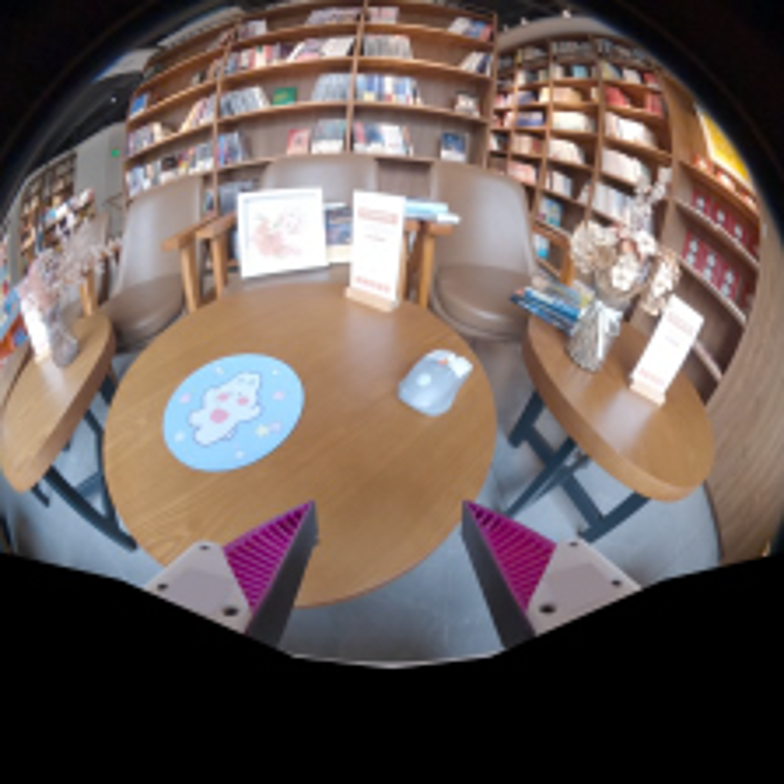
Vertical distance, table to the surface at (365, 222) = 16 cm
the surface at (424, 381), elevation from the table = 3 cm
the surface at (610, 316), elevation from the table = 12 cm
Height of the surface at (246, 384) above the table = 0 cm
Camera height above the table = 28 cm
